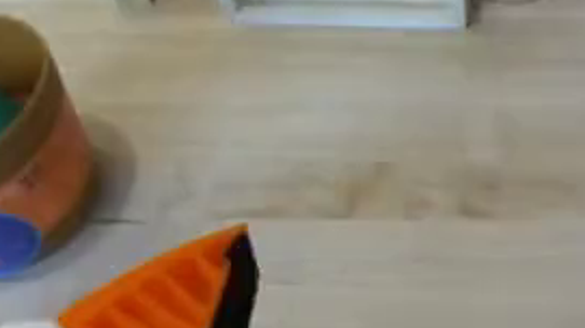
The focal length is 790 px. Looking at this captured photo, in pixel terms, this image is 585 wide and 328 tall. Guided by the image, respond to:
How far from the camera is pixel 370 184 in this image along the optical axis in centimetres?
50.2

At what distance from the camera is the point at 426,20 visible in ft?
1.940

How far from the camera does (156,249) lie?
0.503 m

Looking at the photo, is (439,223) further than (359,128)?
No

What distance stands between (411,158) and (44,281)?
0.782 ft

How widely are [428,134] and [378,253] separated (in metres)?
0.098

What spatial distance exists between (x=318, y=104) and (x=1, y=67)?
0.203 meters

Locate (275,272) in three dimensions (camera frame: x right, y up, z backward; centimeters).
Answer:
(-0.9, -6.5, -47.4)

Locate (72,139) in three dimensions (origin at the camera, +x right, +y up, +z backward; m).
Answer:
(-0.128, 0.014, -0.494)

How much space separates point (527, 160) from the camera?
48.9 cm

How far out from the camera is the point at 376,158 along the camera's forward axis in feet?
1.695

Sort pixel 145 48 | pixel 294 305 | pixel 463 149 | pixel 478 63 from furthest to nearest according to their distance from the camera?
pixel 145 48 → pixel 478 63 → pixel 463 149 → pixel 294 305

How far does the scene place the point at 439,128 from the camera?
20.58 inches

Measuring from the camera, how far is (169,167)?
548 millimetres

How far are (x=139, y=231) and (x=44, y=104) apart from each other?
0.102 metres

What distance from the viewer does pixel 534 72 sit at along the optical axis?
0.539 metres

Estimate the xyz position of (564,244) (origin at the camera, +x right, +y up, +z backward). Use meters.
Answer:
(0.158, -0.047, -0.443)

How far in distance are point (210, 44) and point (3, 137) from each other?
22.4cm

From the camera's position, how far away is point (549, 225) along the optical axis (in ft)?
1.489

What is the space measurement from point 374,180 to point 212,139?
0.402 feet

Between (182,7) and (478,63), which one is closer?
(478,63)

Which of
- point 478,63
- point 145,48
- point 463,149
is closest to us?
point 463,149

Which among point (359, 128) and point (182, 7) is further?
point (182, 7)
